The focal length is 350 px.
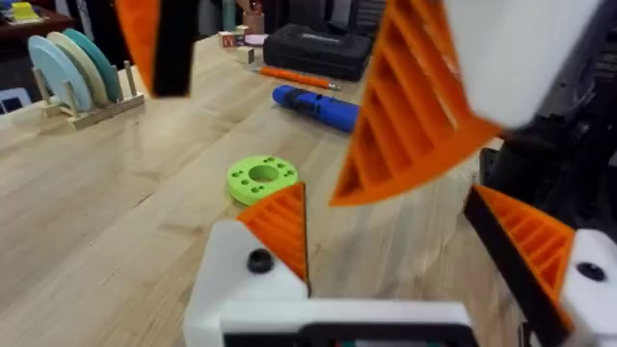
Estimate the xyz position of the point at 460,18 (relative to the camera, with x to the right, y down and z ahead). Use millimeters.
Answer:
(38, -39, 87)

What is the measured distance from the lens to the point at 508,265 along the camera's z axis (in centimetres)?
13.3

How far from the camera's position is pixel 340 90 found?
0.740 m

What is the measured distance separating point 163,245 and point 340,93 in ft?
1.610

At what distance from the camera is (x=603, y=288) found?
13.0 centimetres

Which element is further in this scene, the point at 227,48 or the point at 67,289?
the point at 227,48

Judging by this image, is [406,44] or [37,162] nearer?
[406,44]

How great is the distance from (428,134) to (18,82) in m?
1.696

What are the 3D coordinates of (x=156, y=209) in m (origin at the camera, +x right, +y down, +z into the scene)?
(-0.170, 0.037, 0.400)

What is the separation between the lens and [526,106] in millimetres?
85

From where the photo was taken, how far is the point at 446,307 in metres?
0.084

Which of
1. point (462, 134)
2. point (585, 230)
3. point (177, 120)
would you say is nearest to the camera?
point (462, 134)

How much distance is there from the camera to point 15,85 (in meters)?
1.321

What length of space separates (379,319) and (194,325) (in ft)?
0.194

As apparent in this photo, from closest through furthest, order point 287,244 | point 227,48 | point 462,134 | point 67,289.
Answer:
point 462,134 < point 287,244 < point 67,289 < point 227,48

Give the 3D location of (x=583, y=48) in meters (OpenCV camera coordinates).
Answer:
(0.261, -0.121, 0.330)

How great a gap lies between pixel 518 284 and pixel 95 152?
1.674 ft

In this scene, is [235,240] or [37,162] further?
[37,162]

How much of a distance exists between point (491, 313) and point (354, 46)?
0.643 meters

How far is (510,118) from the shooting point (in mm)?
88

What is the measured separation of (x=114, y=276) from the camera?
1.065 ft

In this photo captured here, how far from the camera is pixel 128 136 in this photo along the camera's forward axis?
0.519m
